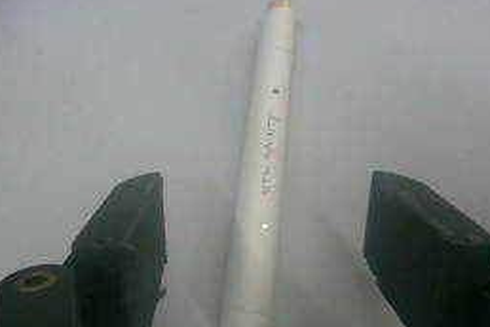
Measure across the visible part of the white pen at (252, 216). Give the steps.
Physical size: about 1.1 cm
Edge pixels: (237, 215), (278, 219)
Apparent size = sqrt((278 - 237)^2 + (219 - 215)^2) = 41 px
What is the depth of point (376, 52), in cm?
15.3
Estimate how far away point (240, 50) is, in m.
0.156
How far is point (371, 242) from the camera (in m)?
0.095
